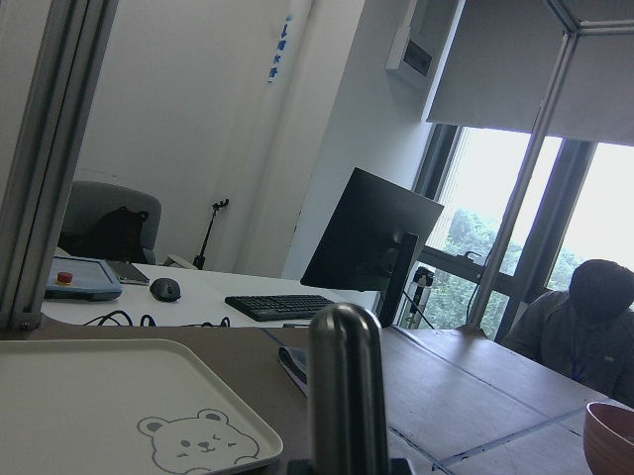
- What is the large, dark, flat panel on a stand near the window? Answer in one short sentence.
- It is a computer monitor.
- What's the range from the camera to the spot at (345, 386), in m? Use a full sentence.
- The spot at (345, 386) lies at roughly 0.12m from the camera.
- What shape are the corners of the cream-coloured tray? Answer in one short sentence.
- The tray's corners are rounded.
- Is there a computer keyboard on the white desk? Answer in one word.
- Yes
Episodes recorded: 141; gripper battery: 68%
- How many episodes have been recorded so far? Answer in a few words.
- 141 episodes
